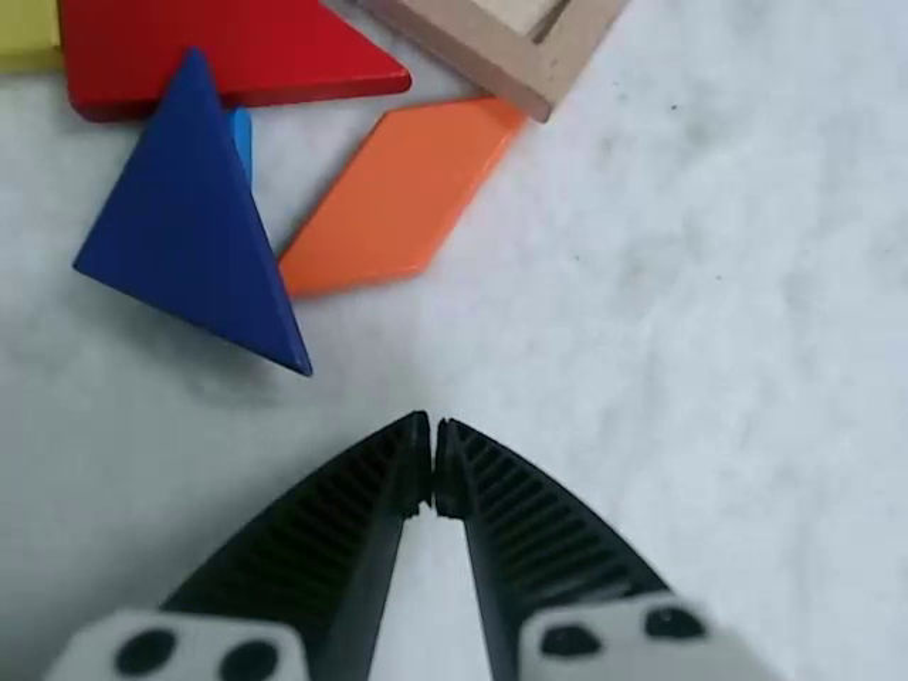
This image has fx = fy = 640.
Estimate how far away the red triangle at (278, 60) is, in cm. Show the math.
Actual span ~ 6.4 cm
Edge pixels: (65, 60), (395, 60)
Apparent span = 395 - 65 = 330 px
Depth = focal length * actual span / apparent span = 640 * 6.4 / 330 = 12.4 cm
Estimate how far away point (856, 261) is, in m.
0.144
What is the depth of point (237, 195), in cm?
11.7
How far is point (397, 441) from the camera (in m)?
0.117
